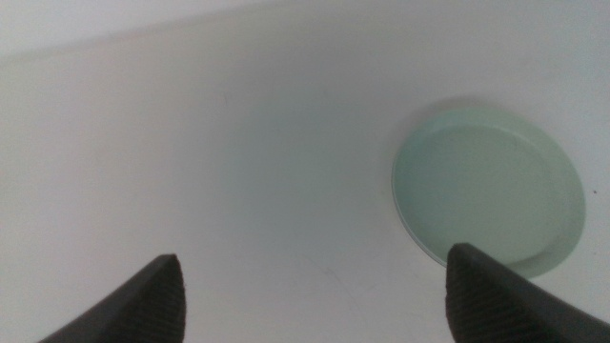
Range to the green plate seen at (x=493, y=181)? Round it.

19 inches

